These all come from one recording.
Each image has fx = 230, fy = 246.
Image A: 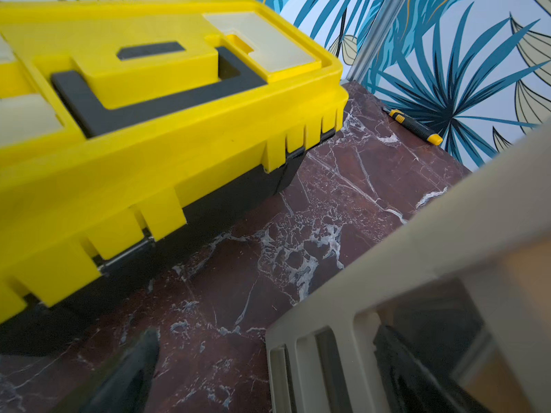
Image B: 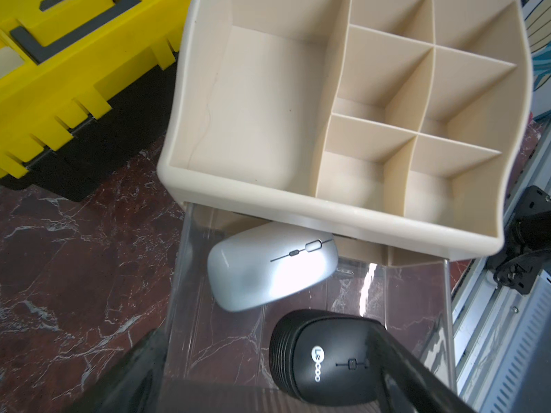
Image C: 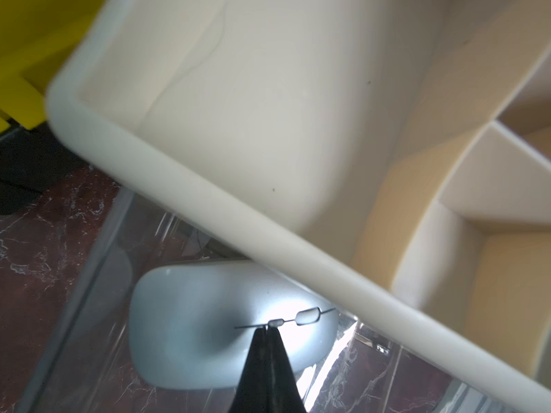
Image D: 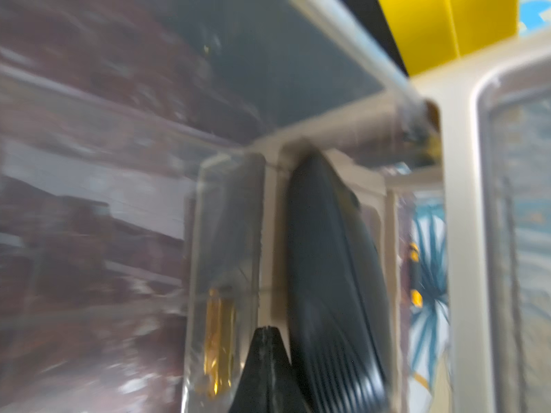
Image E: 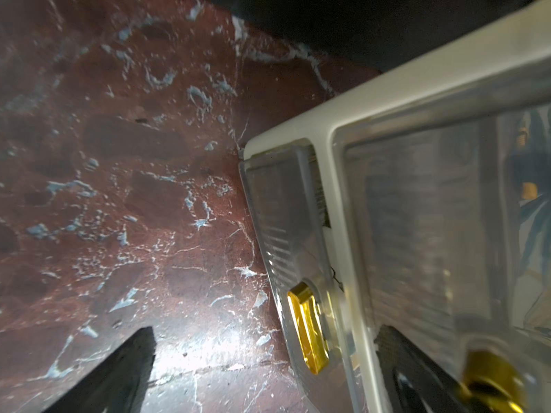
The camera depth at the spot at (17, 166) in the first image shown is 9.0 cm.
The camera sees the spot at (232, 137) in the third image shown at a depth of 7.1 cm.
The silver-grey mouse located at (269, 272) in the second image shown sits 18.0 cm from the camera.
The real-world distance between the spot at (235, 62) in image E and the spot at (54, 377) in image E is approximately 20.7 cm.
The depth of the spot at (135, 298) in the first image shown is 23.1 cm.
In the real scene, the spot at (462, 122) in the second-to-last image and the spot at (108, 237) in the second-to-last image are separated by 17.4 cm, point to point.
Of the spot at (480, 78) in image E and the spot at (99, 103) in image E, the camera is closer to the spot at (480, 78) in image E.
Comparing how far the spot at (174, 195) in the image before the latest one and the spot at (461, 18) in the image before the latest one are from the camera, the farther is the spot at (174, 195) in the image before the latest one.
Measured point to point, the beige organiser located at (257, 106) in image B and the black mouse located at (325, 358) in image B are 17.8 cm apart.
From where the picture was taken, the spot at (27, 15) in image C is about 12.0 cm away.
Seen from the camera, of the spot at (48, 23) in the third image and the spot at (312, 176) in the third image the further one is the spot at (48, 23) in the third image.
